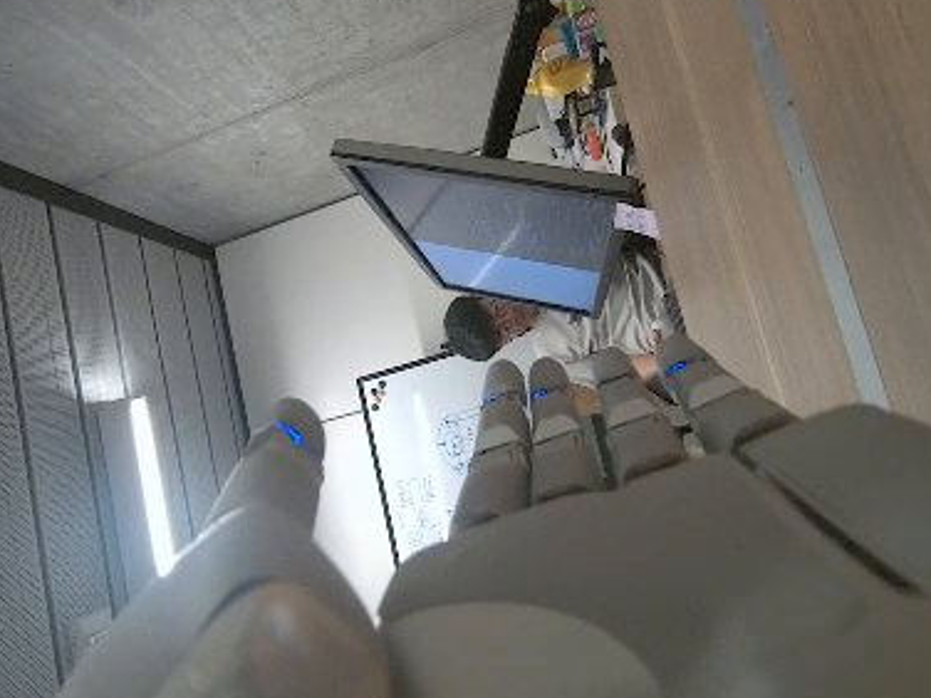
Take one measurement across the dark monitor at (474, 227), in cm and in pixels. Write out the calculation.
Real size ≈ 36.2 cm
Endpoints: (379, 214), (619, 247)
Apparent size = √((619 - 379)² + (247 - 214)²) = 242 px
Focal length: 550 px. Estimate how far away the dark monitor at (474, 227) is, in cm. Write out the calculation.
Depth = focal length · real size / apparent size = 550 · 36.2 / 242 = 82.3 cm
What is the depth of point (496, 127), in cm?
93.0
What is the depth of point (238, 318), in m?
2.652
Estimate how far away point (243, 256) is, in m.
2.665
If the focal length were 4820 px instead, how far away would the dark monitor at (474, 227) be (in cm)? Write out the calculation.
Depth = focal length · real size / apparent size = 4820 · 36.2 / 242 = 721.0 cm
